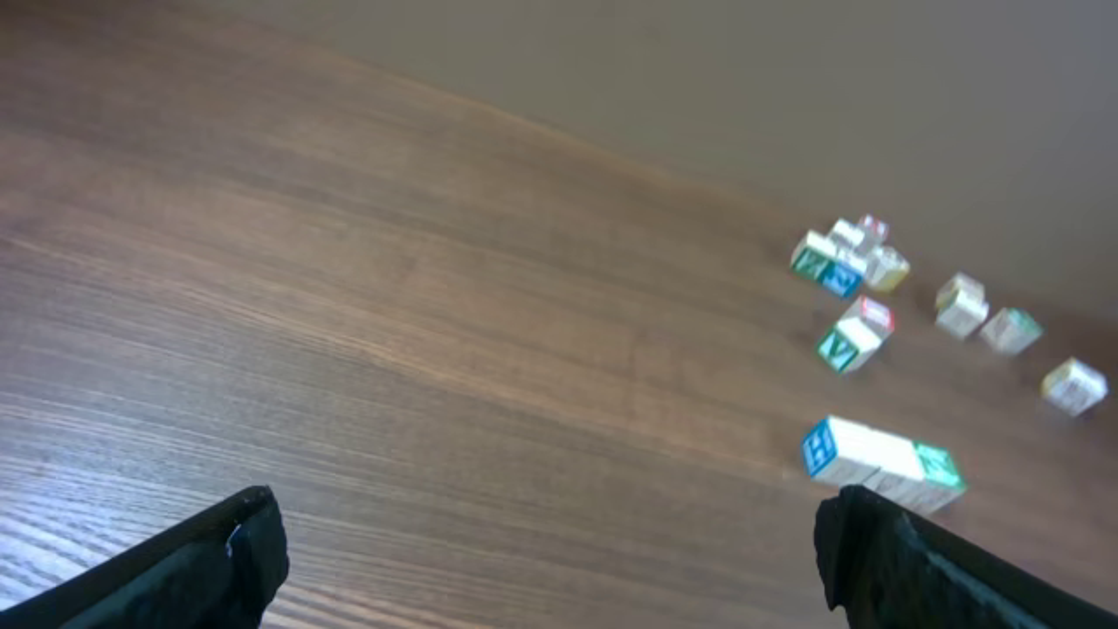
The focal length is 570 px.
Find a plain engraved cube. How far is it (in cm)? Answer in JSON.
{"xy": [1010, 331], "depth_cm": 55.4}
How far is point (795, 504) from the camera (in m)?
0.341
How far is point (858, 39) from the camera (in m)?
0.527
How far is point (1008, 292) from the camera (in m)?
0.668
